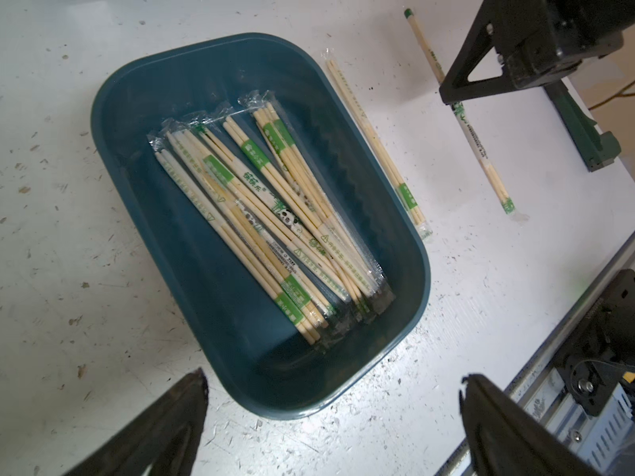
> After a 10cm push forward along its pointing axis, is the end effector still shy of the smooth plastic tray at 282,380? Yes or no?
No
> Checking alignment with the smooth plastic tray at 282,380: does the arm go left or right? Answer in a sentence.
With respect to the fingers, the smooth plastic tray at 282,380 is located on the left.
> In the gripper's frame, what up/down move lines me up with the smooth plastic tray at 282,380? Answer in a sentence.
The up/down move of the end effector in its own frame that lines it up with the smooth plastic tray at 282,380 is 9.6cm down.
